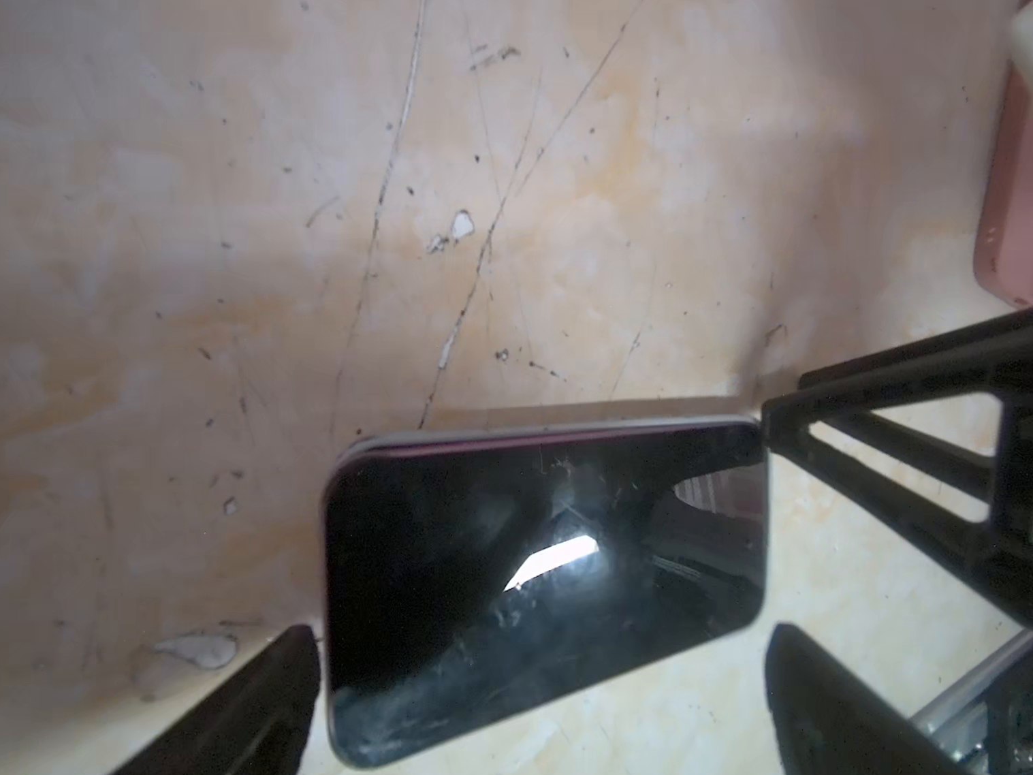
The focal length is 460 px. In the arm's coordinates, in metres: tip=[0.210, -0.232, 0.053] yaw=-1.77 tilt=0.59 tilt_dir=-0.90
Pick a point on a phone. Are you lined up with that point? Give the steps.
Phone: at (543, 575)
Spot straight below the gripper: (490, 592)
Offset right in the image ≈ 0.016 m
Offset up in the image ≈ 0.002 m
Image right, in the arm's axes = (cos(yaw), sin(yaw)) = (cos(-1.77), sin(-1.77)) = (-0.198, -0.980)
Image up, in the arm's axes = (-sin(yaw), cos(yaw)) = (0.980, -0.198)
Move = offset right · image right + offset up · image up = 0.016 · (-0.198, -0.980) + 0.002 · (0.980, -0.198) = (-0.001, -0.016) m
New position = tip + move = (0.210, -0.232) + (-0.001, -0.016) = (0.209, -0.248) m
Length of the move = √((-0.001)² + (-0.016)²) = 0.016 m
Lined up (within 0.02 m)? 0.016 < 0.02, so yes
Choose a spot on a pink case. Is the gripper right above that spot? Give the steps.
Pink case: at (1031, 199)
Spot straight below the gripper: (490, 592)
Offset right in the image ≈ 0.293 m
Offset up in the image ≈ 0.139 m
Image right, in the arm's axes = (cos(yaw), sin(yaw)) = (cos(-1.77), sin(-1.77)) = (-0.198, -0.980)
Image up, in the arm's axes = (-sin(yaw), cos(yaw)) = (0.980, -0.198)
Move = offset right · image right + offset up · image up = 0.293 · (-0.198, -0.980) + 0.139 · (0.980, -0.198) = (0.078, -0.315) m
New position = tip + move = (0.210, -0.232) + (0.078, -0.315) = (0.288, -0.547) m
Length of the move = √(0.078² + (-0.315)²) = 0.325 m
Lined up (within 0.02 m)? 0.325 ≥ 0.02, so no
